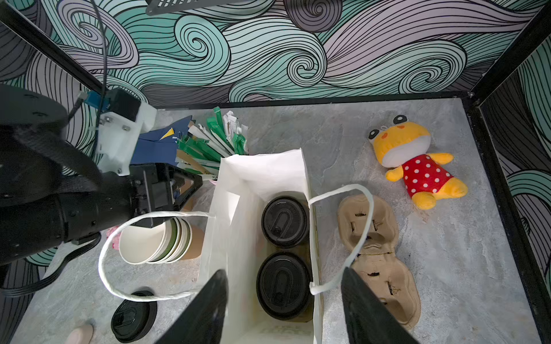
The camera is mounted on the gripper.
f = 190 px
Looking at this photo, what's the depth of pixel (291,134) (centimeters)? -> 57.4 centimeters
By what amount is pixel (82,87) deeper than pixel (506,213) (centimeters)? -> 23.4 centimeters
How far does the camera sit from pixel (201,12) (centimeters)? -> 46.0 centimeters
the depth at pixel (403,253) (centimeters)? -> 40.5 centimeters
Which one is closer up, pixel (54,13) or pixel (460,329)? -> Pixel (460,329)
